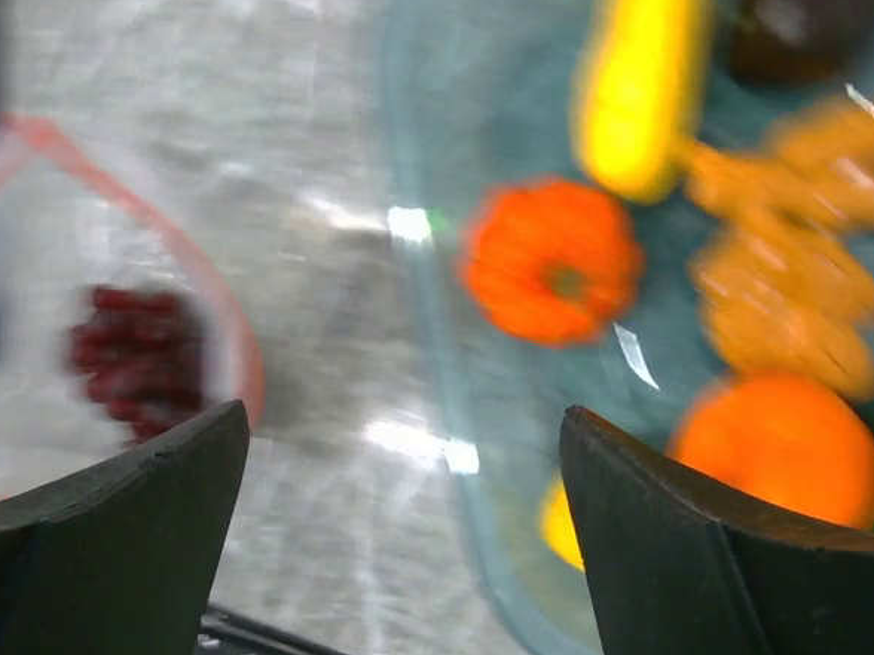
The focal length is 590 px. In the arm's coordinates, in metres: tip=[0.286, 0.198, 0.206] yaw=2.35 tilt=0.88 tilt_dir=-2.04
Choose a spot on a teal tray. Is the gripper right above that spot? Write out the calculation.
Teal tray: at (476, 67)
Spot straight below the gripper: (538, 360)
Error right in the image ≈ -0.036 m
Error up in the image ≈ 0.167 m
Image right, in the arm's axes = (cos(yaw), sin(yaw)) = (cos(2.35), sin(2.35)) = (-0.703, 0.711)
Image up, in the arm's axes = (-sin(yaw), cos(yaw)) = (-0.711, -0.703)
Move = error right × image right + error up × image up = -0.036 × (-0.703, 0.711) + 0.167 × (-0.711, -0.703) = (-0.093, -0.143) m
Goal = tip + move = (0.286, 0.198) + (-0.093, -0.143) = (0.193, 0.055) m
Length of the move = √((-0.093)² + (-0.143)²) = 0.171 m
Lined up (within 0.02 m)? 0.171 ≥ 0.02, so no
